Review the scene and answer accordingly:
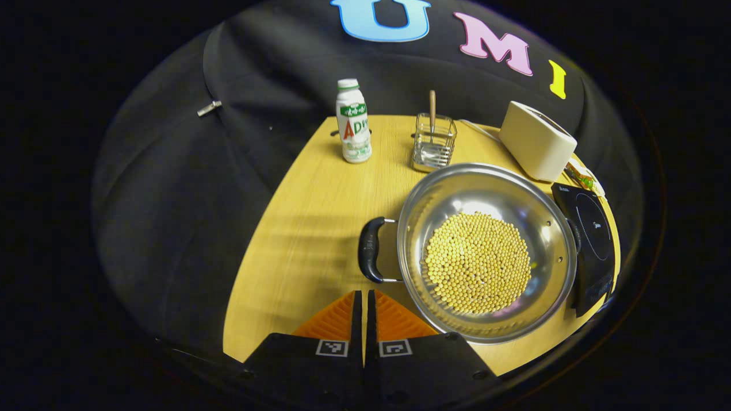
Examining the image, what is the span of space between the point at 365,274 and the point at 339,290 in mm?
68

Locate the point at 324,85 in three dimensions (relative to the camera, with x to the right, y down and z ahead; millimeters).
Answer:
(-140, -475, 504)

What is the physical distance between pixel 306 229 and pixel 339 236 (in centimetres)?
5.7

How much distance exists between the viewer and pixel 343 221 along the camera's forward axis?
287 mm

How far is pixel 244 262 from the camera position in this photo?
23.6cm

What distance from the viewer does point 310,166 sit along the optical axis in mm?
387

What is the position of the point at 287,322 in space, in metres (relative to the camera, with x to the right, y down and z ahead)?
(-0.102, 0.173, 0.178)

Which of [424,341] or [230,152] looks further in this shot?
[230,152]

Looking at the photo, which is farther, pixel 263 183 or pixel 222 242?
pixel 263 183

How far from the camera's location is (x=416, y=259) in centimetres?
23.0

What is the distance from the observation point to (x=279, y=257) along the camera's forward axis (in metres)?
0.244

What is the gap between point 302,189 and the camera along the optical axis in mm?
340

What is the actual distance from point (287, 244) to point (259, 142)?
0.573 m

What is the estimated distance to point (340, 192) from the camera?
33.0cm

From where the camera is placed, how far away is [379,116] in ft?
1.859

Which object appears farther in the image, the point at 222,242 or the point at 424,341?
the point at 222,242

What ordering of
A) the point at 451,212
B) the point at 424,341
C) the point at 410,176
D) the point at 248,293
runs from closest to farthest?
the point at 424,341, the point at 248,293, the point at 451,212, the point at 410,176

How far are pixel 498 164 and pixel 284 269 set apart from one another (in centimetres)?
52.8

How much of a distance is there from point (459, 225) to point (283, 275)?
0.280 m

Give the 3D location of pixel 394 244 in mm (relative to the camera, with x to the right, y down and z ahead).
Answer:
(41, 64, 256)

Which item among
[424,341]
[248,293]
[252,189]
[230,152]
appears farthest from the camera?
[252,189]

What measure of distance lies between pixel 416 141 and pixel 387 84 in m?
0.395

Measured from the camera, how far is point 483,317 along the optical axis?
161mm
